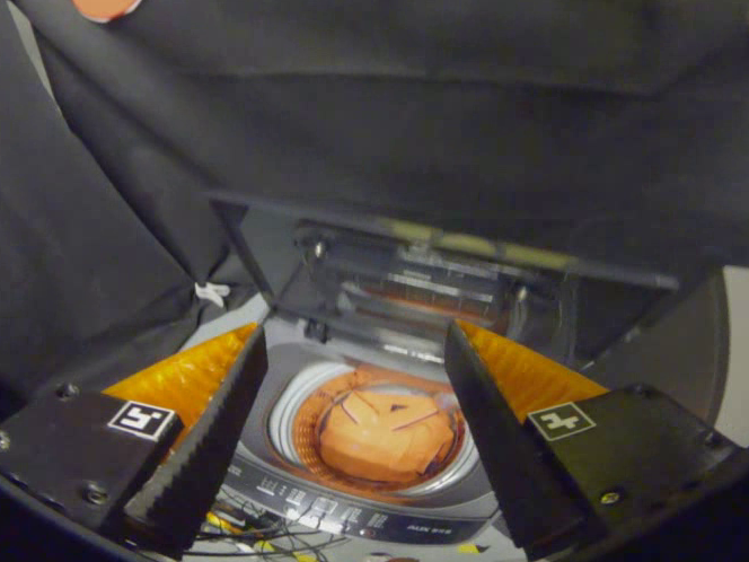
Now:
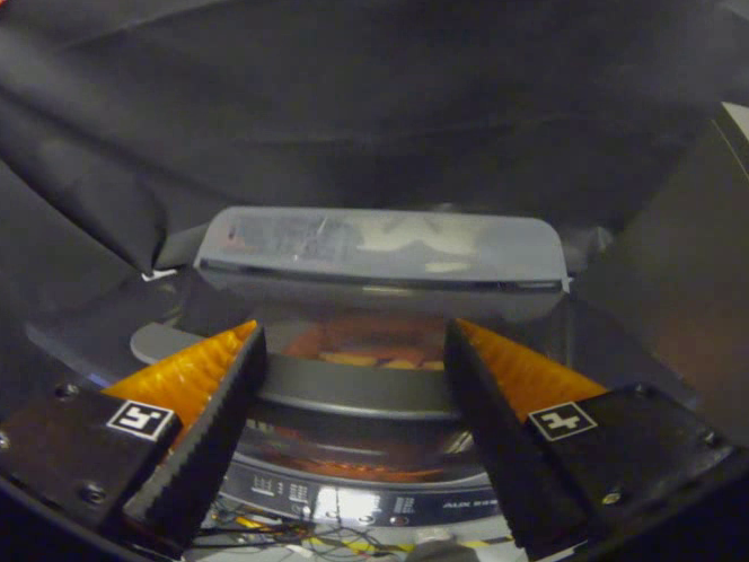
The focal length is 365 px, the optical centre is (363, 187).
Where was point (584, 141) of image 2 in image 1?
[633, 241]
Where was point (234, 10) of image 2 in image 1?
[342, 84]
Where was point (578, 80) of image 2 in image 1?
[636, 188]
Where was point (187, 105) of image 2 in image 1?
[283, 154]
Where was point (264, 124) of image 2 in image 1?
[349, 184]
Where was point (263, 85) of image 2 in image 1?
[356, 152]
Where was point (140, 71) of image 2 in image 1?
[245, 115]
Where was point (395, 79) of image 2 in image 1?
[474, 168]
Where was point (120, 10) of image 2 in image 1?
[236, 58]
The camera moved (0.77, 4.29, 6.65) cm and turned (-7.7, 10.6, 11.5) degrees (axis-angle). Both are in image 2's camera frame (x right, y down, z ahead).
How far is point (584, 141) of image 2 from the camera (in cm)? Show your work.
Match in image 1: (633, 241)
Lens distortion: too large to triangulate
Depth by eye: about 58.8 cm
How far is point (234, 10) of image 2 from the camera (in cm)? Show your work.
Match in image 1: (342, 84)
Lens distortion: too large to triangulate
Depth by eye: about 38.7 cm
